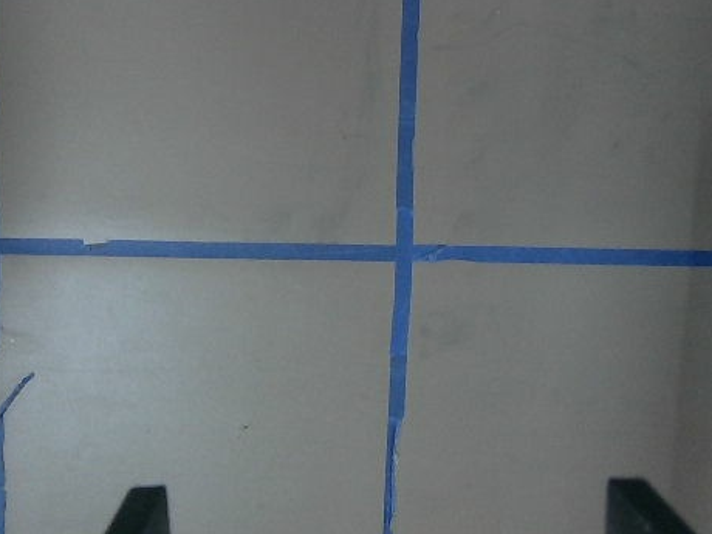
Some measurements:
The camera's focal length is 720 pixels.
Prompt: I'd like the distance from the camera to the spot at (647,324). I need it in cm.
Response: ~44.8 cm

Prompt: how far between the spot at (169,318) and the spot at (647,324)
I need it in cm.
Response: ~29.3 cm

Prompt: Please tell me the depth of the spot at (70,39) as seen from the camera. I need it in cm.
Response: ~40.2 cm

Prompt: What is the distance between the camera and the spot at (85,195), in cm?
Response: ~41.8 cm

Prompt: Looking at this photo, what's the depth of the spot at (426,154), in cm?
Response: ~42.3 cm

